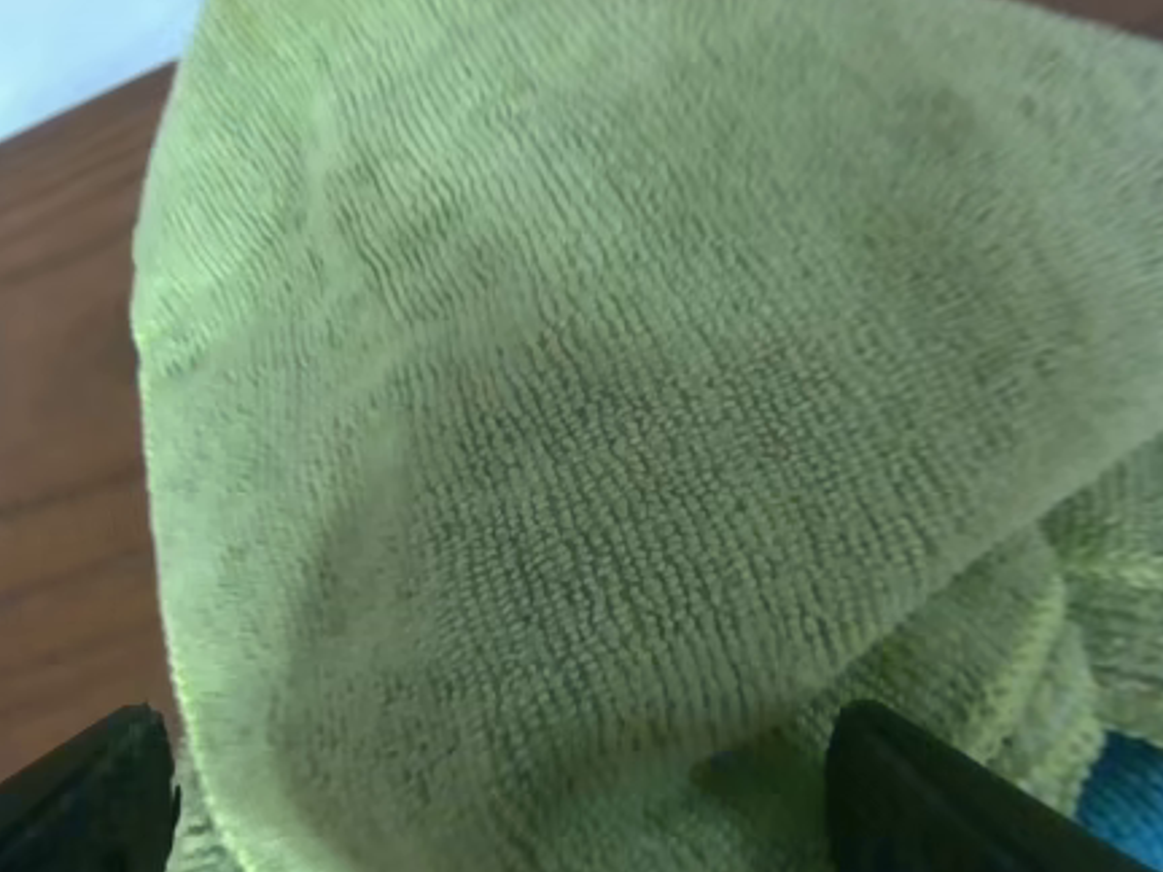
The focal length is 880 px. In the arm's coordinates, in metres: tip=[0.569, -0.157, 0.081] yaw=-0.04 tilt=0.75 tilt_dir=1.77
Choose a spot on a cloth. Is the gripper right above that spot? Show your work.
Cloth: pixel (744, 316)
Spot straight below the gripper: (489, 776)
Gap right in the picture ≈ 0.031 m
Gap up in the picture ≈ 0.054 m
Picture right, in the arm's axes = (cos(yaw), sin(yaw)) = (cos(-0.04), sin(-0.04)) = (0.999, -0.040)
Picture up, in the arm's axes = (-sin(yaw), cos(yaw)) = (0.040, 0.999)
Move = gap right × picture right + gap up × picture up = 0.031 × (0.999, -0.040) + 0.054 × (0.040, 0.999) = (0.033, 0.053) m
Goal = tip + move = (0.569, -0.157) + (0.033, 0.053) = (0.602, -0.104) m
Length of the move = √(0.033² + 0.053²) = 0.062 m
Lined up (within 0.02 m)? 0.062 ≥ 0.02, so no
